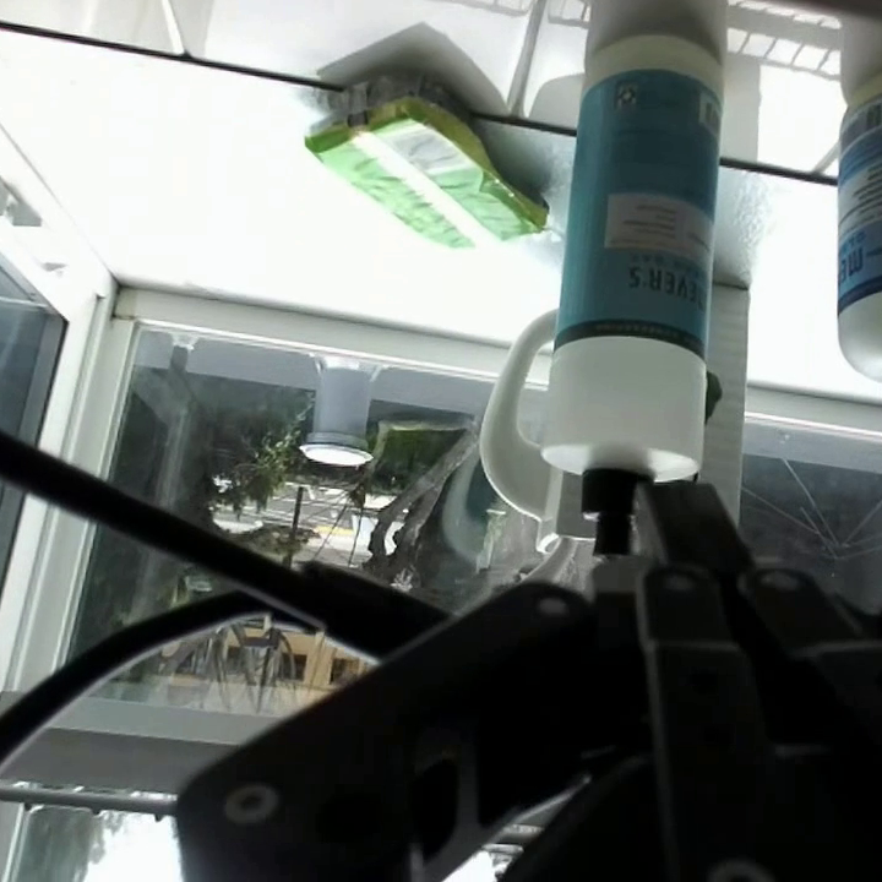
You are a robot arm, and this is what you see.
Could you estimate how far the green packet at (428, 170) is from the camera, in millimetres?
431 mm
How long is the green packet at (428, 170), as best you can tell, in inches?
4.8 in
